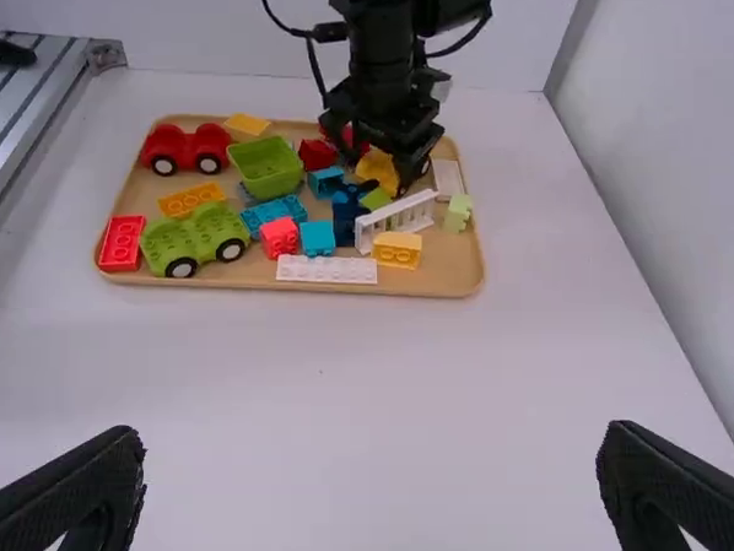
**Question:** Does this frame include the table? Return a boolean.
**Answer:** true

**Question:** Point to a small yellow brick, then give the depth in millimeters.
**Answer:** [397, 250], 475 mm

